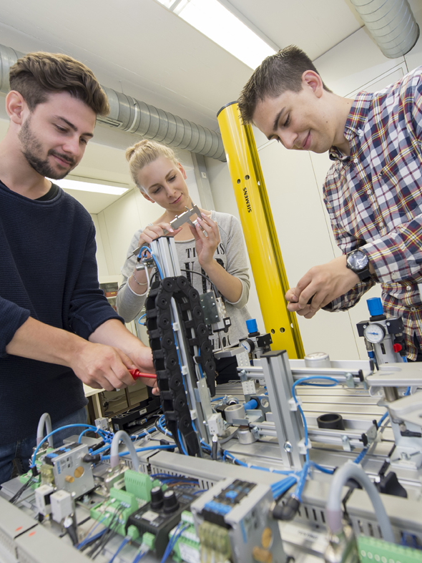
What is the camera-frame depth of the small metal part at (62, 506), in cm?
66.8
